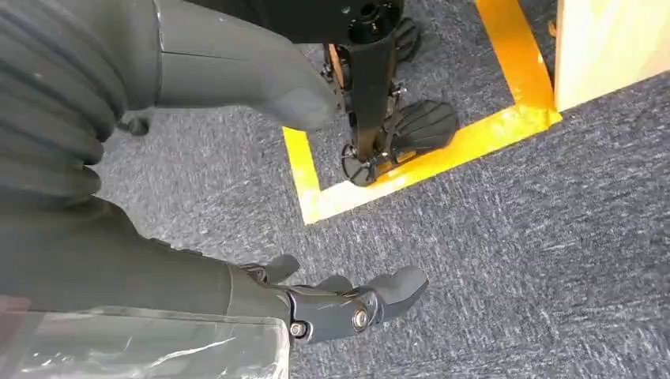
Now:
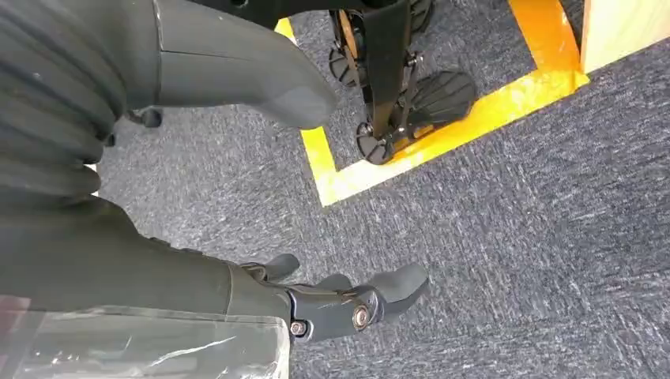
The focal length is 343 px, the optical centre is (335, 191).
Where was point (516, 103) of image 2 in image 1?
[494, 135]
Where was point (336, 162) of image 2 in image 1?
[320, 181]
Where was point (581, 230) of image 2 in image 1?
[551, 260]
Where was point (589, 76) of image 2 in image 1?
[561, 114]
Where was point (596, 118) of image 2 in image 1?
[568, 154]
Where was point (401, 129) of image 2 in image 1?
[385, 154]
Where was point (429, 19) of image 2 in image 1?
[416, 50]
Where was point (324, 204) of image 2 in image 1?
[306, 223]
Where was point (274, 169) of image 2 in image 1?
[259, 184]
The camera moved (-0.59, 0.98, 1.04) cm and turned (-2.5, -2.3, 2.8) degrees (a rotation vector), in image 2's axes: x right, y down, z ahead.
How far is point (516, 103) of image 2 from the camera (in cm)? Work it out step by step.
Same point in image 1: (494, 135)
Lens distortion: small
Without the rotation = (494, 135) rotated by (2.5, 2.3, -2.8) degrees = (509, 110)
Disparity in x = 509 - 516 = -7 px, too small to triangulate
Depth: about 57.4 cm
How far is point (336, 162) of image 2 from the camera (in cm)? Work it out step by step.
Same point in image 1: (320, 181)
Lens distortion: small
Without the rotation = (320, 181) rotated by (2.5, 2.3, -2.8) degrees = (333, 166)
Disparity in y = 166 - 162 = 4 px, too small to triangulate
Depth: about 75.2 cm
